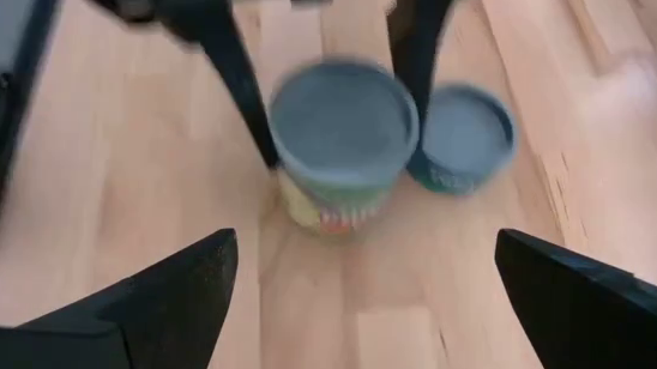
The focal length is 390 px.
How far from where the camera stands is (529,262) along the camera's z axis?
90 mm

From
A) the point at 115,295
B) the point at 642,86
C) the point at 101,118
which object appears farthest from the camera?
the point at 642,86

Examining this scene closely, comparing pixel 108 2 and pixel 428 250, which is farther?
pixel 428 250

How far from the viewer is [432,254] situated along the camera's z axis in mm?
229

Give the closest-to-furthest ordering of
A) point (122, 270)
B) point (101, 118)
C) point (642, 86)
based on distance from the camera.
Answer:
point (122, 270)
point (101, 118)
point (642, 86)

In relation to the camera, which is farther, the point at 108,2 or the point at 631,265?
the point at 631,265

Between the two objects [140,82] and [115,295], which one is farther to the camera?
[140,82]

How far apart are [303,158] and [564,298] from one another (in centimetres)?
10.9

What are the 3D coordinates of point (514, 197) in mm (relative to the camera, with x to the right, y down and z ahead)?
(121, 8, 247)

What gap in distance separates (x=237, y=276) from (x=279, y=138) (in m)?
0.095

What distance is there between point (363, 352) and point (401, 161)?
109mm

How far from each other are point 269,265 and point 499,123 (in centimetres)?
16.4

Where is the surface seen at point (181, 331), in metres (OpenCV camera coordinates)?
(-0.028, 0.028, 0.076)

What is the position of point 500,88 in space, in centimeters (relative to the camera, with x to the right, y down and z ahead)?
(12.8, -7.2, 28.2)

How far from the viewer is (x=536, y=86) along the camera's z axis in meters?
0.284

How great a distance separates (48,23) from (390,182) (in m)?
0.289

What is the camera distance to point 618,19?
1.043 ft

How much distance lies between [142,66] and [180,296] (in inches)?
9.78

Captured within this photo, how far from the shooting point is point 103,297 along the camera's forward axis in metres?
0.067

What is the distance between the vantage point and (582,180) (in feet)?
0.835

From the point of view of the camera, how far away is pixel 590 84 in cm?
28.8

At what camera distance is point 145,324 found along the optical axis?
0.211ft

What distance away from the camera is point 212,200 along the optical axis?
236 millimetres
